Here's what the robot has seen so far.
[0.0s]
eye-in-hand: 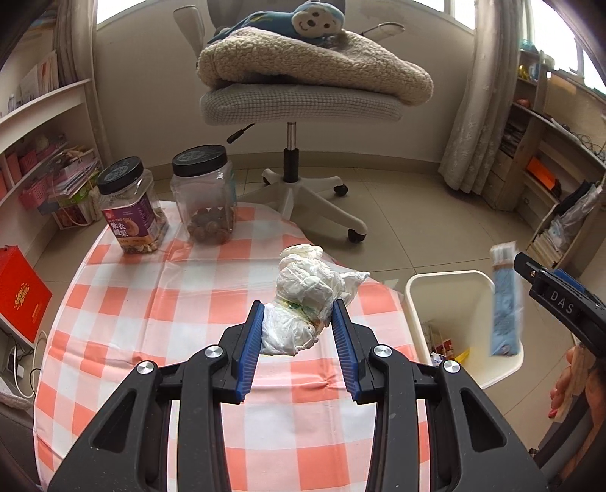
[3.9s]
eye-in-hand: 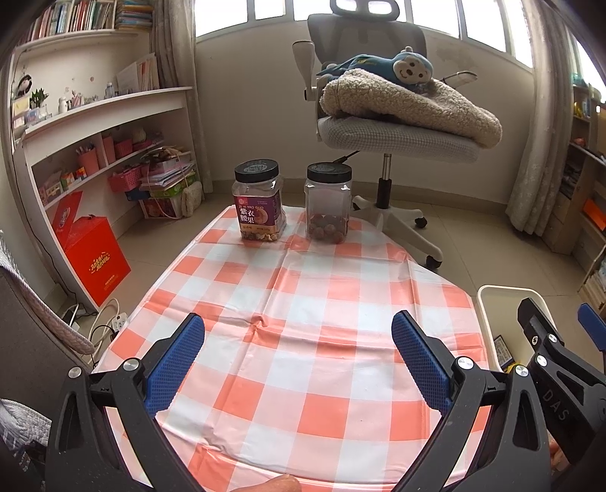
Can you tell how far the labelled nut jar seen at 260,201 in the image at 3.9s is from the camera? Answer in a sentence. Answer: Its depth is about 46.2 centimetres.
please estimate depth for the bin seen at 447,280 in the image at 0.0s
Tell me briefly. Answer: 37.2 centimetres, roughly.
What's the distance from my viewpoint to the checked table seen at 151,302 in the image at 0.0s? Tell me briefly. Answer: Looks like 30.9 centimetres.
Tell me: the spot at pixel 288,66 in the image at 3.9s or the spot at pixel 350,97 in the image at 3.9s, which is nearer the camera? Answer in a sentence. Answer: It looks like the spot at pixel 350,97 in the image at 3.9s is nearer.
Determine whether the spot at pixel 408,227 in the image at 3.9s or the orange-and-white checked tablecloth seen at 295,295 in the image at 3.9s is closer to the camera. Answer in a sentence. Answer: The orange-and-white checked tablecloth seen at 295,295 in the image at 3.9s is in front.
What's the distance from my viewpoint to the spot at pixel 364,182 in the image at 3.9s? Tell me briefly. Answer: Somewhere near 129.5 centimetres.
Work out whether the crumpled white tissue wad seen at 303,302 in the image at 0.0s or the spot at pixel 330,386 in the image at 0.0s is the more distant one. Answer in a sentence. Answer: The more distant is the spot at pixel 330,386 in the image at 0.0s.
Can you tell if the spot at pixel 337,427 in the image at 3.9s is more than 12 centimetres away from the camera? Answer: yes
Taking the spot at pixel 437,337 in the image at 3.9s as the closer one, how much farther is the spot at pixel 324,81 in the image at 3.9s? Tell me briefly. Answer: Something like 32.1 centimetres.
